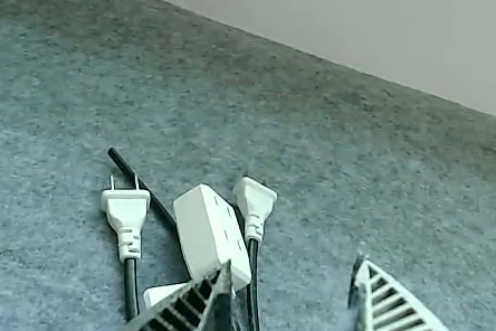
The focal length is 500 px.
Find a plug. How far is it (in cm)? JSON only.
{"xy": [124, 207], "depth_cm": 23.7}
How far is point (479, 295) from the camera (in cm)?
27.9
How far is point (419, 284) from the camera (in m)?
0.273
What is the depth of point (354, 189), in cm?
31.8
